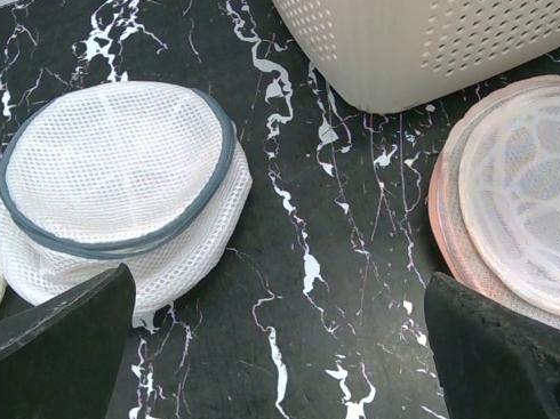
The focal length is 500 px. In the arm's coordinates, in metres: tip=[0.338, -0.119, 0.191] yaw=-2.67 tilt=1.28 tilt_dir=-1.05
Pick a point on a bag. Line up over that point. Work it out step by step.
Bag: pixel (190, 242)
Where the gripper would land: (324, 361)
Gap right in the picture: about -0.083 m
Gap up in the picture: about 0.071 m
Picture right, in the arm's axes = (cos(yaw), sin(yaw)) = (cos(-2.67), sin(-2.67)) = (-0.891, -0.454)
Picture up, in the arm's axes = (-sin(yaw), cos(yaw)) = (0.454, -0.891)
Move = gap right * picture right + gap up * picture up = -0.083 * (-0.891, -0.454) + 0.071 * (0.454, -0.891) = (0.106, -0.026) m
Target = tip + move = (0.338, -0.119) + (0.106, -0.026) = (0.444, -0.145) m
Distance to move = sqrt(0.106^2 + (-0.026)^2) = 0.109 m
Lined up before the move (within 0.02 m)? 0.109 >= 0.02, so no
